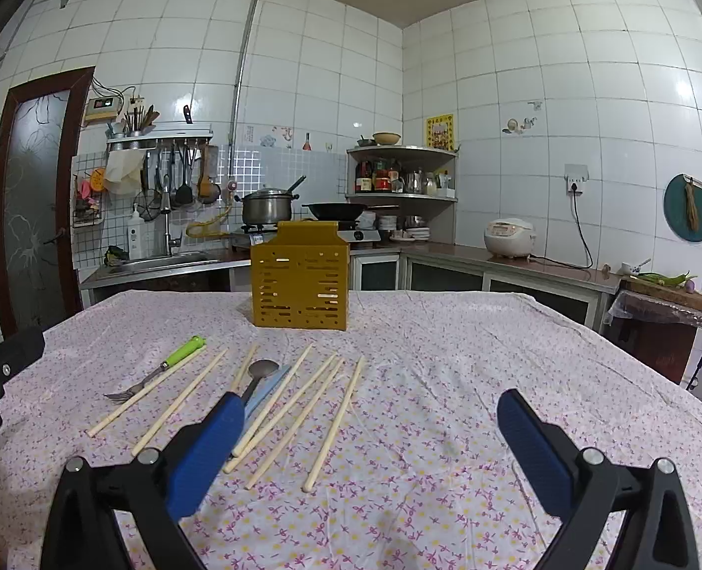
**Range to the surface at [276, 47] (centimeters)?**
Depth: 151.8 centimetres.

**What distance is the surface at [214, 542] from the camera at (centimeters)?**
Maybe 11.8 centimetres.

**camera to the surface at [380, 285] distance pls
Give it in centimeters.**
163.1 centimetres.

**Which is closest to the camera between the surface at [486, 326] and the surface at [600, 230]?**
That's the surface at [486, 326].

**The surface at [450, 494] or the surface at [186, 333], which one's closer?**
The closer one is the surface at [450, 494].

